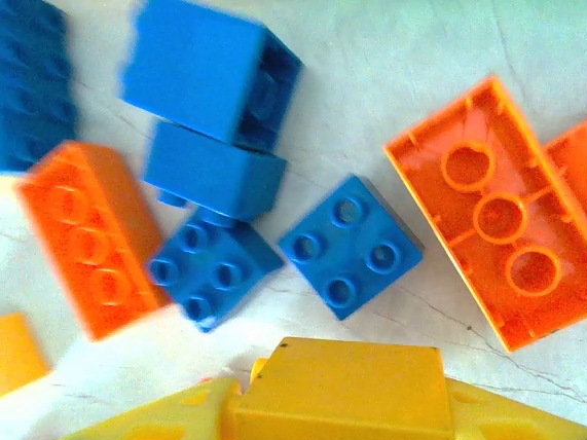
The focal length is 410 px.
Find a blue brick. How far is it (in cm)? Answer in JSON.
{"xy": [347, 247], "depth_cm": 11.5}
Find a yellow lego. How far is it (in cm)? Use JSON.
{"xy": [24, 364], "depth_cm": 17.5}
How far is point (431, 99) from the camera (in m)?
0.12
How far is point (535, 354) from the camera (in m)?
0.12
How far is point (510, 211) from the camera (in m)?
0.10
